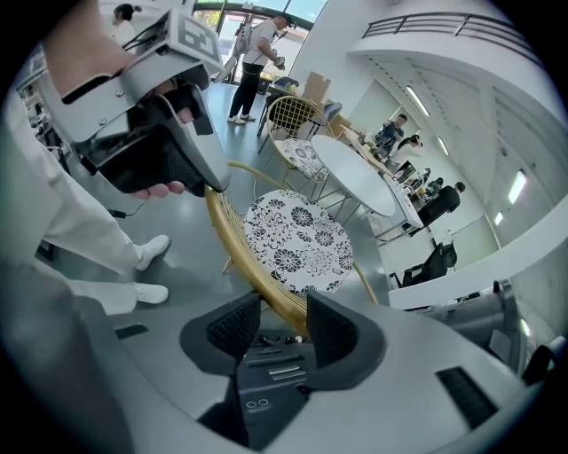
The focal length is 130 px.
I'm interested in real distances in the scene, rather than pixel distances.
how far apart the spot at (183,177) and the spot at (228,293)
Round it. -> 73 cm
Give me the depth of the spot at (351,121). Round it. -> 359 cm
What is the depth value of the spot at (345,290)? Round it. -> 83 cm
depth of the spot at (228,293)
Round it. -> 67 cm
Tell me which of the spot at (191,241) and the spot at (183,177) sits nearer to the lens. -> the spot at (183,177)
Is the camera more than 29 cm away from the spot at (212,292)? Yes or no? -> yes
Where along the depth axis is the spot at (299,269), counting from the camera? Round it. -> 37 cm
